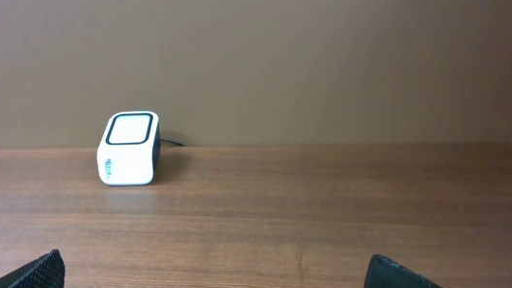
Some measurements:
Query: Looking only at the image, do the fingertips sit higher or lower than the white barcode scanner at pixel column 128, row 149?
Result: The fingertips are lower in the image.
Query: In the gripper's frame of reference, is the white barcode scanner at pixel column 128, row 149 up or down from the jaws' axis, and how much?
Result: The gripper should go 5.0 in down.
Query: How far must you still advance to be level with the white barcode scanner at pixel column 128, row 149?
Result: Close to 14.9 in.
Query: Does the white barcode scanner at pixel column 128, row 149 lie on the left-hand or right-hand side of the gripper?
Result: Left, that's it.
